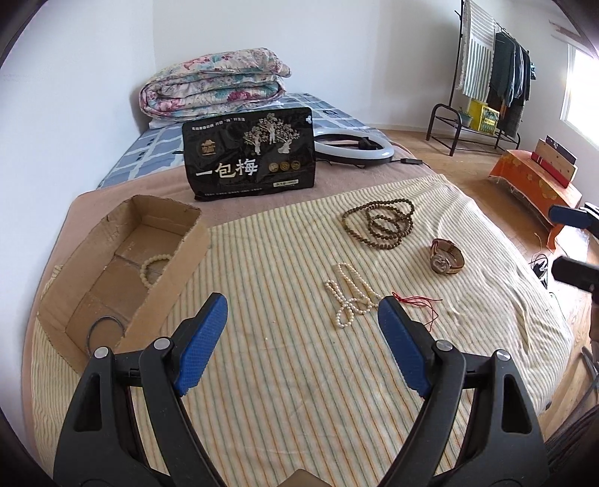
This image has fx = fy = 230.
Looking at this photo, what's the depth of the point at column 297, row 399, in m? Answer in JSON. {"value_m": 0.180}
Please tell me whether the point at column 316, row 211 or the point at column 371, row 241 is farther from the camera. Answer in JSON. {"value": "point at column 316, row 211"}
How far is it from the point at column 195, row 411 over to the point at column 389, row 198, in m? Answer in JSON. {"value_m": 0.446}
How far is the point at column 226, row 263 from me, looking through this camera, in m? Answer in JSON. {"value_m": 0.299}
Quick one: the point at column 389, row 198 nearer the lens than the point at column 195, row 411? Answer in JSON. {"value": false}
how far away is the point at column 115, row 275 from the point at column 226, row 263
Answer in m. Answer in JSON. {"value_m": 0.182}
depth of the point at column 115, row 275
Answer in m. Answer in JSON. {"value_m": 0.260}
